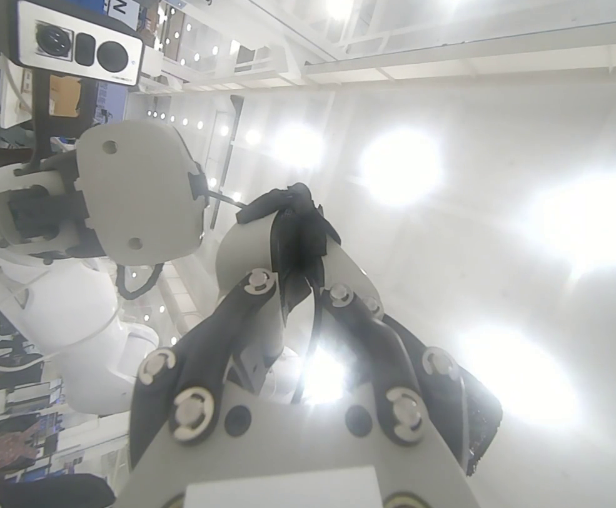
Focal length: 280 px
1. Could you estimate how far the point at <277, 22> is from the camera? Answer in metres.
4.66 metres
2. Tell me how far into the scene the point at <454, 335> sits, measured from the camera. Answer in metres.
3.70 metres
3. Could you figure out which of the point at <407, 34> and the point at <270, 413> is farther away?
The point at <407, 34>
